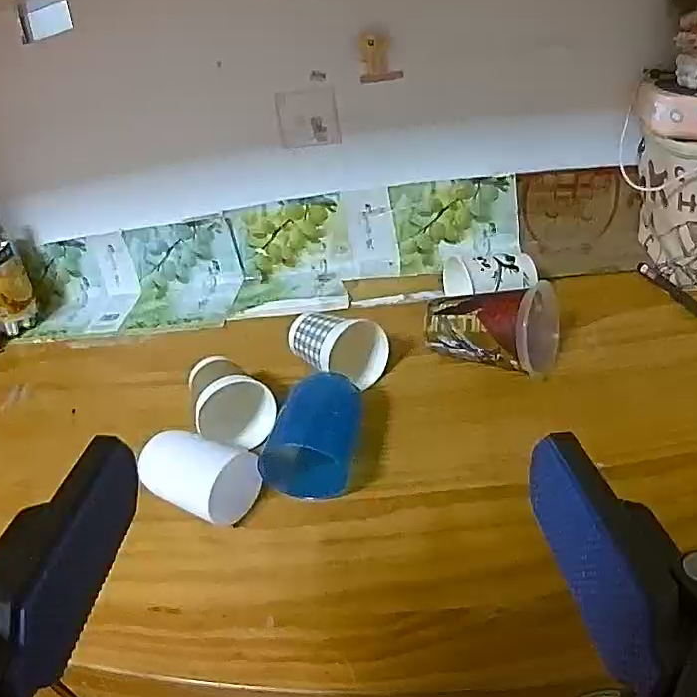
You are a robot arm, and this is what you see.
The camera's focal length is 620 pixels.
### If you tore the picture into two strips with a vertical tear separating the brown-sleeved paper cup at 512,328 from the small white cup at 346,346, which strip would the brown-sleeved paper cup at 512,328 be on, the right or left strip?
right

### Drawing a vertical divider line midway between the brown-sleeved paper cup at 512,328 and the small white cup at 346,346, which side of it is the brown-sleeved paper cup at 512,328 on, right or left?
right

